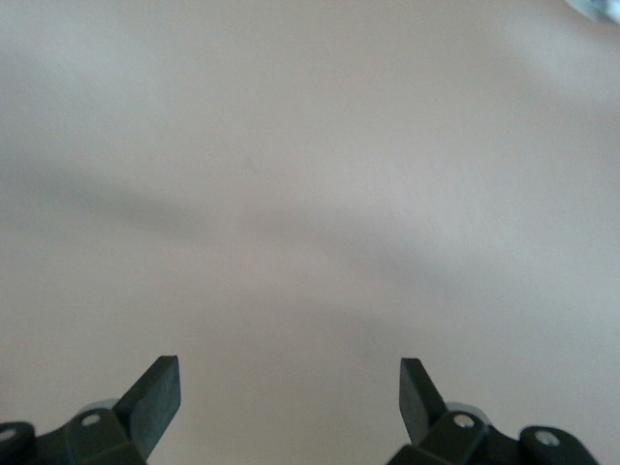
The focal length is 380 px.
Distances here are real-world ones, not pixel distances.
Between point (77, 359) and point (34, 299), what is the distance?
0.215 ft

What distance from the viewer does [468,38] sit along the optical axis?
339mm

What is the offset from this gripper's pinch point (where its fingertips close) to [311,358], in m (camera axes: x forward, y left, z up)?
(0.219, -0.009, -0.063)

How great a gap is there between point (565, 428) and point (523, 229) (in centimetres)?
28.6

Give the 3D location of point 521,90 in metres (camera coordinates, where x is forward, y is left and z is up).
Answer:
(0.361, -0.202, 0.142)

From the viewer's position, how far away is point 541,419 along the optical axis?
46.8cm

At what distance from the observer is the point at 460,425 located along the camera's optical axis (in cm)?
10.2

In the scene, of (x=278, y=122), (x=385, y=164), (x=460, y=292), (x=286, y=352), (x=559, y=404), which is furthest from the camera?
(x=559, y=404)

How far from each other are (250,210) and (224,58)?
0.416 ft

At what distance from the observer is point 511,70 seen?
354 millimetres

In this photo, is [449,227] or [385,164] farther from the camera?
[449,227]

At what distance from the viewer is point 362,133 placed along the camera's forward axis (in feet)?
1.116

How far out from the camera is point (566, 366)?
455mm

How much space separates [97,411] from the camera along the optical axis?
109 mm

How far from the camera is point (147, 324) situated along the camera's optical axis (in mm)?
341

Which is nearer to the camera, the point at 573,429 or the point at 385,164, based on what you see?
the point at 385,164

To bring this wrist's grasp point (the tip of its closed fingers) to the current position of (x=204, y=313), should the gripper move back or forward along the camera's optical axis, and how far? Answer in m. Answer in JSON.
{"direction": "forward", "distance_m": 0.185}

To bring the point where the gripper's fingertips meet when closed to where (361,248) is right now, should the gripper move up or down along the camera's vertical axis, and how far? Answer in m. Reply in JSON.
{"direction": "up", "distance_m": 0.051}

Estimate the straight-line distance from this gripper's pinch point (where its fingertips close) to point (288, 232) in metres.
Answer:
0.195

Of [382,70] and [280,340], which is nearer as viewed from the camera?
[382,70]

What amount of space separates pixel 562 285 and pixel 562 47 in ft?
0.823

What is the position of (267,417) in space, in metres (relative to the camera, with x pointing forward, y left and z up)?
(0.389, 0.047, -0.188)

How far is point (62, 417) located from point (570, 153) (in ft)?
1.846

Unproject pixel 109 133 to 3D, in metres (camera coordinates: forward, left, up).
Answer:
(0.300, 0.163, 0.083)

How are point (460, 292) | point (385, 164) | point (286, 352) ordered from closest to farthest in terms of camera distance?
point (385, 164)
point (286, 352)
point (460, 292)

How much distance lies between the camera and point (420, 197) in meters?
0.366

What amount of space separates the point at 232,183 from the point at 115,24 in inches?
5.80
